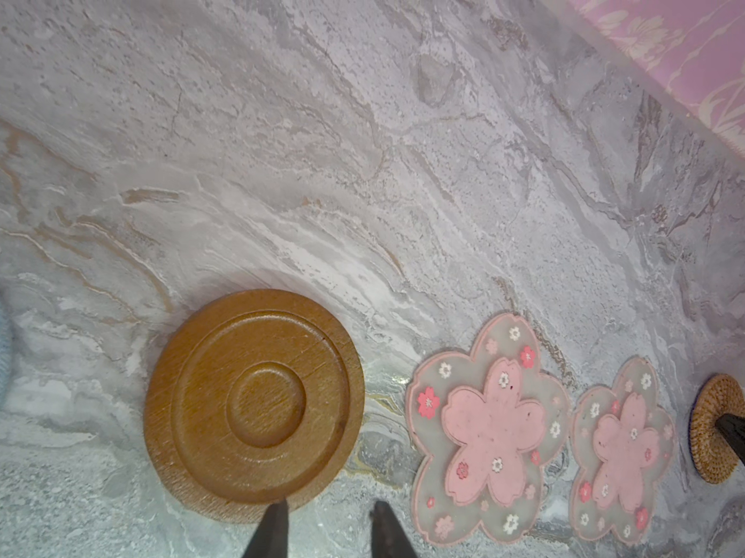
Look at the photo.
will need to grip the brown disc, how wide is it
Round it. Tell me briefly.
I'd estimate 0.11m.
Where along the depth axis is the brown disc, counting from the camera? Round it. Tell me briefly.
Approximately 0.18m.
